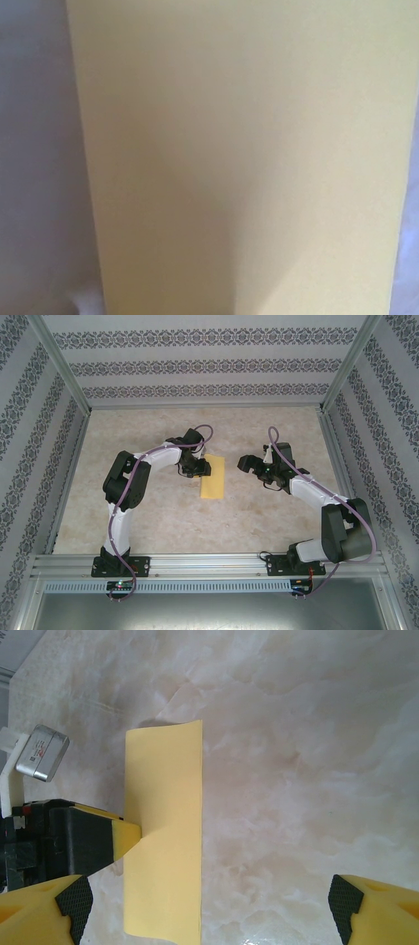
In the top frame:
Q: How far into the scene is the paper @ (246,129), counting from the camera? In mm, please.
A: It's roughly 96 millimetres from the lens.
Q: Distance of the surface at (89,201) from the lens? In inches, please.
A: It's about 3.2 inches away.
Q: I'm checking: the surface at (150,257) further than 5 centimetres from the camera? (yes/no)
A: yes
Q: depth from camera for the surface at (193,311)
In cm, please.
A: It's 10.3 centimetres away.
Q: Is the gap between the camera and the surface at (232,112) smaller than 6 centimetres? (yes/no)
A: no
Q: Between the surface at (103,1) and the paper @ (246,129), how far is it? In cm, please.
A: Around 4.0 centimetres, point to point.
